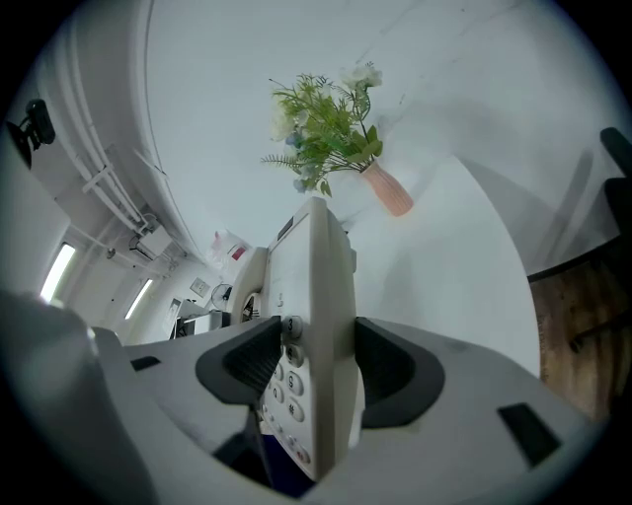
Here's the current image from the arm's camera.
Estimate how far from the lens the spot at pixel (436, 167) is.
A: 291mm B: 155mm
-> A
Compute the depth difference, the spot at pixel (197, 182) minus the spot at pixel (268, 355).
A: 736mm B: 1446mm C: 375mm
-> A
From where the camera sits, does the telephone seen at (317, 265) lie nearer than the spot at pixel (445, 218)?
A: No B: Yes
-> B
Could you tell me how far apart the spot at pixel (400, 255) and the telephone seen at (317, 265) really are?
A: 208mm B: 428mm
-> A
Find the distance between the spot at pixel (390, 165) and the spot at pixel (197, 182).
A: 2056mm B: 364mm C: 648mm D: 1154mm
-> D
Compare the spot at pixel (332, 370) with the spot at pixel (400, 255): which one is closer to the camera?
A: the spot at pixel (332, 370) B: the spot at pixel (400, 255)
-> A
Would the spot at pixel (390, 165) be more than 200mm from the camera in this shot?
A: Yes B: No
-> A
